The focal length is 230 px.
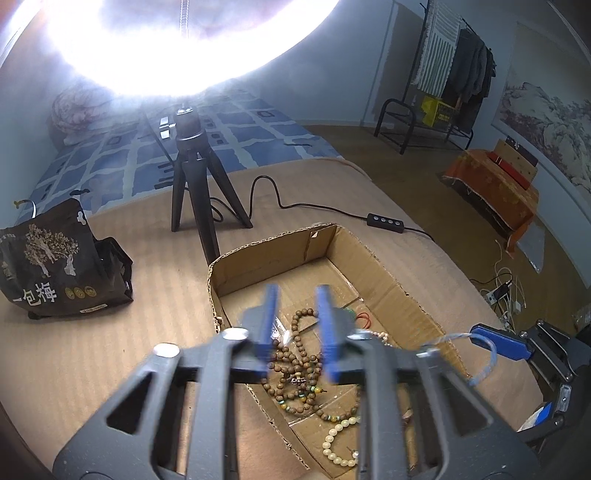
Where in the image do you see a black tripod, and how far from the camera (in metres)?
(196, 177), 0.202 metres

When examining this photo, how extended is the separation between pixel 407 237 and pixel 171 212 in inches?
16.05

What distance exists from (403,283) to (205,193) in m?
0.281

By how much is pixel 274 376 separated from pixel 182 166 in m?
0.224

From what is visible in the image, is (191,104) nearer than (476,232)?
Yes

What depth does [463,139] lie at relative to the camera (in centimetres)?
218.9

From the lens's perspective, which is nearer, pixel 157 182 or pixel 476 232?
pixel 157 182

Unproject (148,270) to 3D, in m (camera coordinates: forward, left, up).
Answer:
(0.254, 0.198, -0.050)

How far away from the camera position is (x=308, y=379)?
0.181m

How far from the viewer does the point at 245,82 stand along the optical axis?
1203 mm

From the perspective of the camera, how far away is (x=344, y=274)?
287 mm

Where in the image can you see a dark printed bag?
(55, 266)

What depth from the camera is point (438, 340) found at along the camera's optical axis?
0.182 meters

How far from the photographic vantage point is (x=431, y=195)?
118.3 centimetres

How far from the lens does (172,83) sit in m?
0.135

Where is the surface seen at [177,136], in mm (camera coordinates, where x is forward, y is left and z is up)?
(177, 111, 90)

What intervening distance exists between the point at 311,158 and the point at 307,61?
4.138ft

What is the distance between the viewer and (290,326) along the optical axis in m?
0.227
